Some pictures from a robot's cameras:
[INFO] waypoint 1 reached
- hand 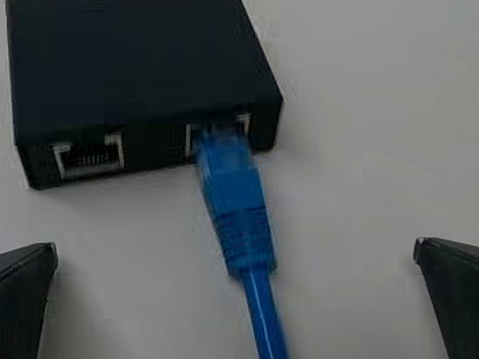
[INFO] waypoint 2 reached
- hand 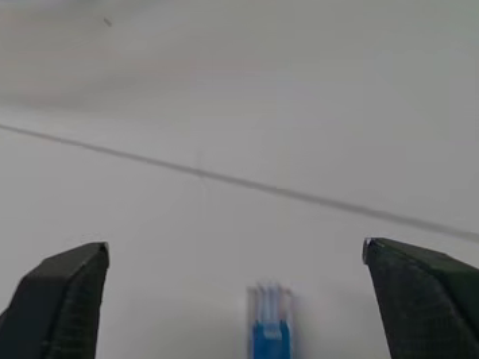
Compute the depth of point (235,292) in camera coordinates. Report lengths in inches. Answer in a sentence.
Measured from the camera, point (235,292) is 5.6 inches away.
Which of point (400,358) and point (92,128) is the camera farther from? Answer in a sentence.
In this photo, of point (400,358) and point (92,128), the more distant one is point (92,128).
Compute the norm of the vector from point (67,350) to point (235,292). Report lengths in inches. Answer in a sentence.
A string stretched from point (67,350) to point (235,292) would measure 3.0 inches.
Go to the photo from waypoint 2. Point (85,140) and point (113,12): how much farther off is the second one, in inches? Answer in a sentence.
Relative to the camera, point (113,12) is deeper than point (85,140) by 1.5 inches.
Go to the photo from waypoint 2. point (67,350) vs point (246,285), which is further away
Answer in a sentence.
Of point (67,350) and point (246,285), the camera is farther from point (246,285).
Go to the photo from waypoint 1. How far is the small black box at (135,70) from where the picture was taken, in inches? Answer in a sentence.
The scene depth at the small black box at (135,70) is 4.6 inches.
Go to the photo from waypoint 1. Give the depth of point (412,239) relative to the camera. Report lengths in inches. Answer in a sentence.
The distance between the lens and point (412,239) is 4.7 inches.
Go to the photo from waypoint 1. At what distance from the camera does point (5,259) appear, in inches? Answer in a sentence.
The estimated depth of point (5,259) from the camera is 3.2 inches.
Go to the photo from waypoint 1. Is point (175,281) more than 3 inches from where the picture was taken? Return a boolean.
true
